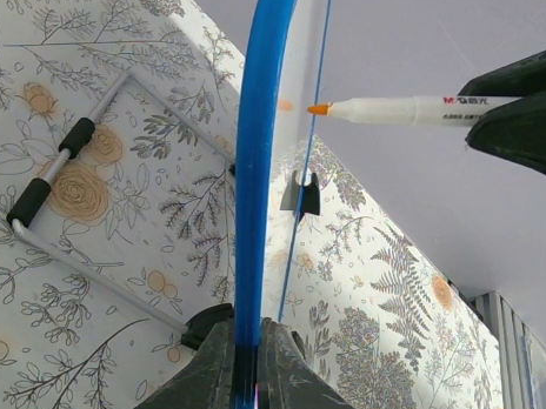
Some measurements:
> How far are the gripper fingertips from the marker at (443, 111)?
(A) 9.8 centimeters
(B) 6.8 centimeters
A
